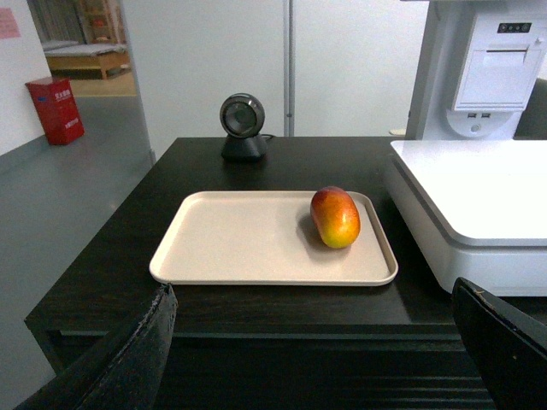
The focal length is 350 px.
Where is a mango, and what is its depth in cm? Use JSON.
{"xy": [335, 218], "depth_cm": 44.1}
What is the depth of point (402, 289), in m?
0.397
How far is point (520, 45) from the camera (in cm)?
53.6
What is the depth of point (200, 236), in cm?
49.3
